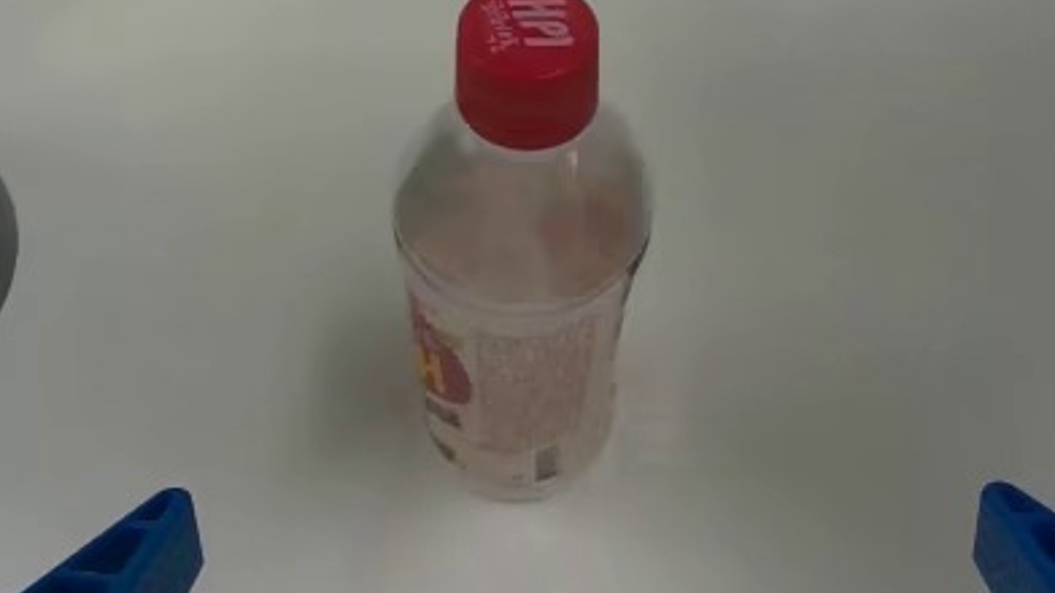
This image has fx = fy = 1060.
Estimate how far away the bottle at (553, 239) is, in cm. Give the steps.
Actual span: about 6.4 cm
Edge pixels: (395, 239), (648, 239)
Span in pixels = 648 - 395 = 253 px
Depth = focal length * actual span / span in pixels = 1060 * 6.4 / 253 = 26.8 cm
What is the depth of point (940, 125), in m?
0.48
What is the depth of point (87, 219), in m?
0.43
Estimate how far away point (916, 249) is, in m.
0.45
